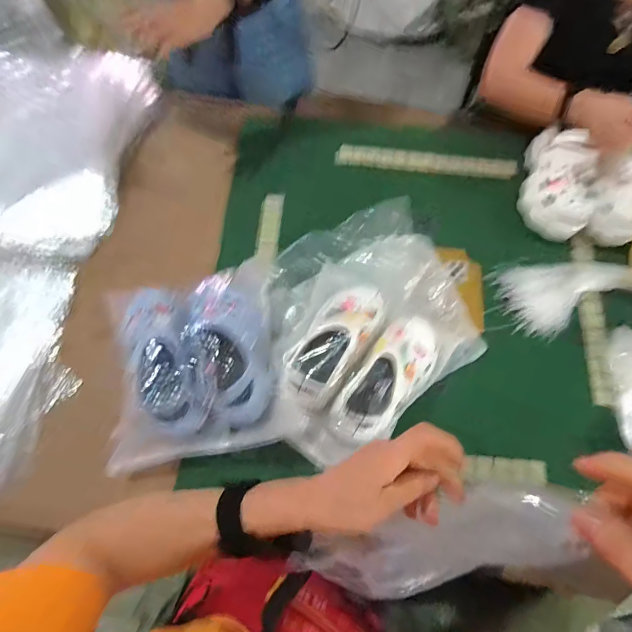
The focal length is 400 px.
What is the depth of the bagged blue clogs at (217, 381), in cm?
66.0
